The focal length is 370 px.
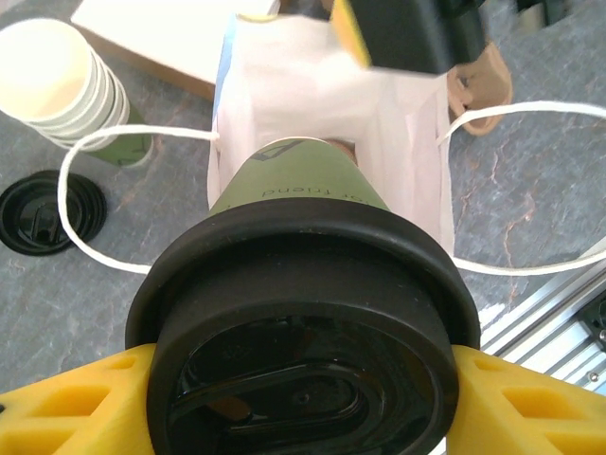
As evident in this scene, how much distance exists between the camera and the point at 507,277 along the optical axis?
17.75 inches

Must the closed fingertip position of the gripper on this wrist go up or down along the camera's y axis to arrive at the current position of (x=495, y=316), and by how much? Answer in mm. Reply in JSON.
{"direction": "down", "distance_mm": 71}

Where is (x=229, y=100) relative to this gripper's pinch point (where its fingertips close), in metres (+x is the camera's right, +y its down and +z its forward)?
(-0.041, -0.109, 0.123)

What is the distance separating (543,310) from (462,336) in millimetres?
444

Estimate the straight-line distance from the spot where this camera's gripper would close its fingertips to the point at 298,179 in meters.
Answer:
0.048

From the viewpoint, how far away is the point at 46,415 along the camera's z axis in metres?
0.067

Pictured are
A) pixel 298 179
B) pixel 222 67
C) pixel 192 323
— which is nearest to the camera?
pixel 192 323

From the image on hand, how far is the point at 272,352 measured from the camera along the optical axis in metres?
0.075

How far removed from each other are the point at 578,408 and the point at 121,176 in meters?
0.492

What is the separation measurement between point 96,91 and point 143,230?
0.613 ft

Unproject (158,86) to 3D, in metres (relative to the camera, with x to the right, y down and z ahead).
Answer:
(-0.182, -0.184, 0.481)

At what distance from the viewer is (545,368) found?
43.6 centimetres

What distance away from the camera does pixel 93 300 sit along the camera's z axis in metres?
0.444

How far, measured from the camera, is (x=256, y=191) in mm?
95

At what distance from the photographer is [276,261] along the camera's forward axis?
7.2cm

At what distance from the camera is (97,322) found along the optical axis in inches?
17.37

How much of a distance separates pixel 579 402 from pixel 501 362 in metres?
0.016

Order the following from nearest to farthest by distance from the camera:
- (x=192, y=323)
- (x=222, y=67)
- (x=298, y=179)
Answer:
(x=192, y=323) → (x=298, y=179) → (x=222, y=67)

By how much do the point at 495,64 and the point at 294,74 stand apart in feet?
1.007

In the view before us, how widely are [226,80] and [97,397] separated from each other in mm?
181

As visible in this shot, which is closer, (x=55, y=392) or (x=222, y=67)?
(x=55, y=392)

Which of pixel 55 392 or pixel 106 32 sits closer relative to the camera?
pixel 55 392

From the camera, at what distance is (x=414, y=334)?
0.067 meters

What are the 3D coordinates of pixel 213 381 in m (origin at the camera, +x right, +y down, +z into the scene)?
(-0.018, 0.032, 0.078)

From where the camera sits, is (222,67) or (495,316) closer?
(222,67)

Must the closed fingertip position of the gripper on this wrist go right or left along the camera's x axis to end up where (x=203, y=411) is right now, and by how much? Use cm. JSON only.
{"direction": "left", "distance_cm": 2.3}

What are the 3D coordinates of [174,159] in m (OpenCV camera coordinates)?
(-0.156, -0.086, 0.468)
